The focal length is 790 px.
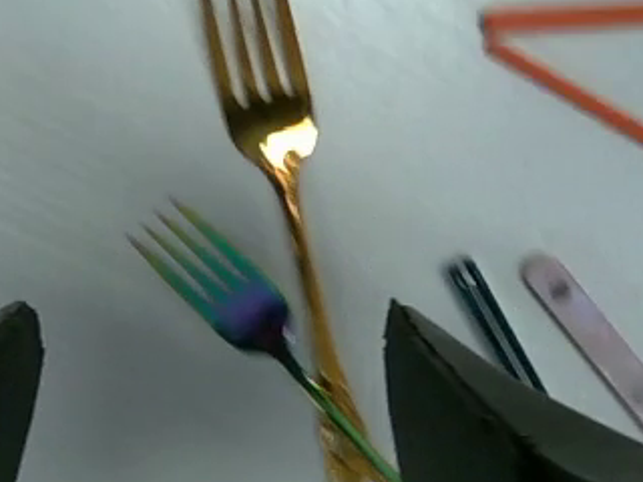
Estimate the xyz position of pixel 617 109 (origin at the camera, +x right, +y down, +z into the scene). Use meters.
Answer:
(0.089, -0.040, 0.247)

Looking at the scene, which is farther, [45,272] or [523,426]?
[45,272]

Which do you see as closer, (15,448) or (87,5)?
(15,448)

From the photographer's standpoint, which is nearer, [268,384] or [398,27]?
[398,27]

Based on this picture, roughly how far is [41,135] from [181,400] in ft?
0.313

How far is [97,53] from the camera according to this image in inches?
8.86

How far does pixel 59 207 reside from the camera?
0.234 m

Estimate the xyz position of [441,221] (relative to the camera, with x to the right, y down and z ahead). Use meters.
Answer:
(0.037, -0.006, 0.250)

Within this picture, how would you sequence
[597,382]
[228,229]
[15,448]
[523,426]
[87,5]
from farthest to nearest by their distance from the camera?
1. [597,382]
2. [228,229]
3. [87,5]
4. [15,448]
5. [523,426]

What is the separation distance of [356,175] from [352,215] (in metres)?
0.013

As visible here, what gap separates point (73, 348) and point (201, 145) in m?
0.077

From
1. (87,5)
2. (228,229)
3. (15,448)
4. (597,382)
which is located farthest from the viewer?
(597,382)

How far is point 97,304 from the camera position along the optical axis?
0.796 feet

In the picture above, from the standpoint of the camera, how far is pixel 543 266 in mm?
255

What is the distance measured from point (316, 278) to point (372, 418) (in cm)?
5.2

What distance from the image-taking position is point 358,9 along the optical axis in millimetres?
232

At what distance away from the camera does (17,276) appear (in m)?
0.237

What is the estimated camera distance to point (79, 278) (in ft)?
0.787

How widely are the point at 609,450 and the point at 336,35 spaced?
172 mm

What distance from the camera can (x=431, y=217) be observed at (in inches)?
9.82

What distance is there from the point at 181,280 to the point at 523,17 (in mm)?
130

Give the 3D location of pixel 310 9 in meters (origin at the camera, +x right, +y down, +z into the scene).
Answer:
(-0.004, -0.068, 0.230)

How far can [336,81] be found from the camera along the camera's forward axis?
23.6cm
